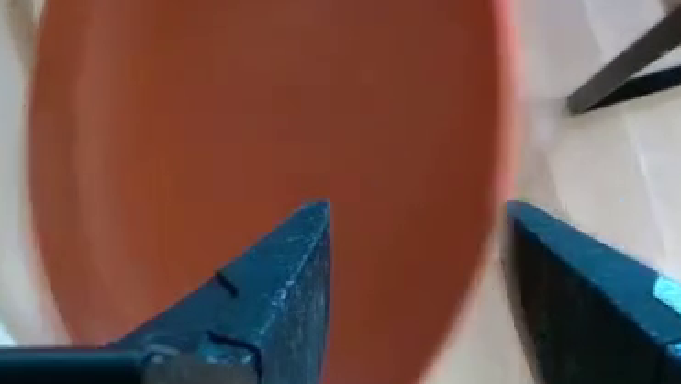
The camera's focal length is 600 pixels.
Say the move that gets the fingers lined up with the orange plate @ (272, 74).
Left 0.041 meters, up 0.005 meters
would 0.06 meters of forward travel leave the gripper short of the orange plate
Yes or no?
Yes
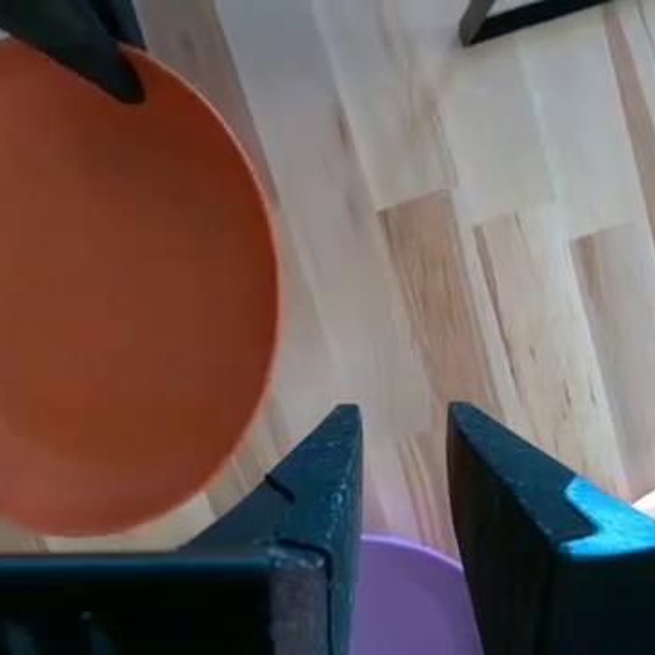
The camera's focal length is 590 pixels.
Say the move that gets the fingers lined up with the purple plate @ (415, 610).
Right 0.025 meters, down 0.210 meters
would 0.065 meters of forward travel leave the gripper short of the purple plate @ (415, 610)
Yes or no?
Yes
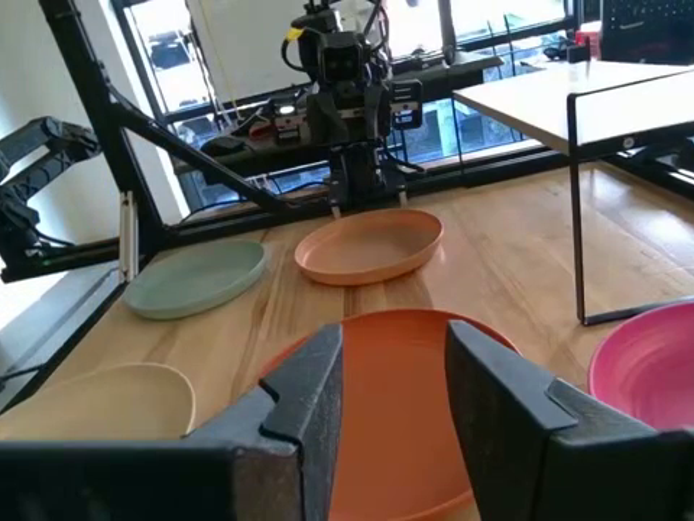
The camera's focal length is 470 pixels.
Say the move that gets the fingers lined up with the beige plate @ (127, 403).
Left 0.209 meters, down 0.207 meters
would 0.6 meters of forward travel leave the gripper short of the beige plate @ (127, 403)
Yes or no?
No
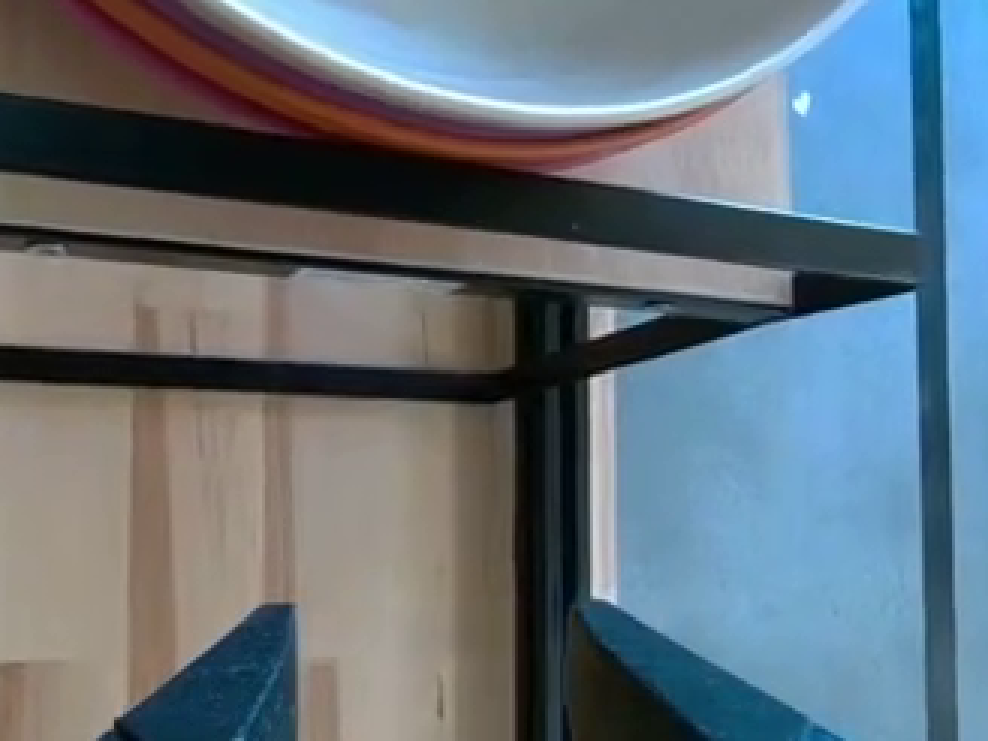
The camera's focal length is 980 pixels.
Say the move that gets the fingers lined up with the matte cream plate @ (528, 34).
Right 0.020 meters, up 0.068 meters
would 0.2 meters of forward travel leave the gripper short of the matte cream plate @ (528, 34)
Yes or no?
No
